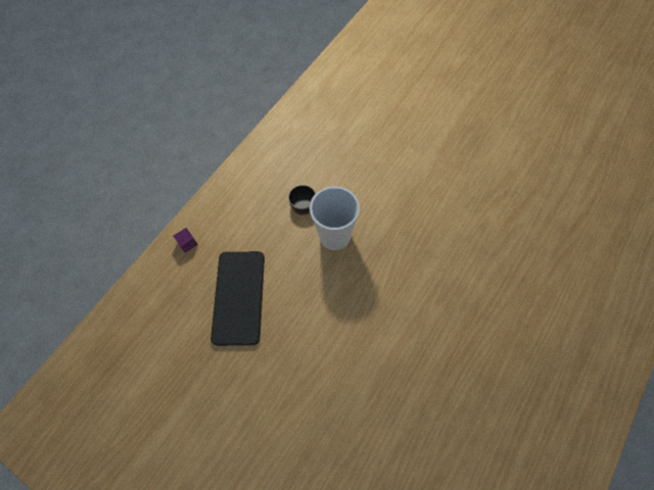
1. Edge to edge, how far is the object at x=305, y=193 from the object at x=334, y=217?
Approximately 3 cm
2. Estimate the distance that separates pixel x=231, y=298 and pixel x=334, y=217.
Approximately 21 cm
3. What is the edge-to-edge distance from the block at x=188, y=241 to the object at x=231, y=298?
Approximately 4 cm
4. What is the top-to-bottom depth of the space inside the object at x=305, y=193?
Approximately 2 cm
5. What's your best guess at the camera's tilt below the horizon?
Approximately 65°
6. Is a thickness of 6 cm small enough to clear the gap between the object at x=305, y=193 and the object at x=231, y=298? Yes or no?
Yes
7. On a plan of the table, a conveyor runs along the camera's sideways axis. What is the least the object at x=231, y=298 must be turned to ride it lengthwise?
Approximately 90°
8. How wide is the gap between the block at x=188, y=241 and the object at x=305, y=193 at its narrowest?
Approximately 17 cm
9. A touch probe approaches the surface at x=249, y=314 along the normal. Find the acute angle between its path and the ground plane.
Approximately 90°
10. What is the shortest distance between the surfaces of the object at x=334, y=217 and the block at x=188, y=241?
Approximately 20 cm
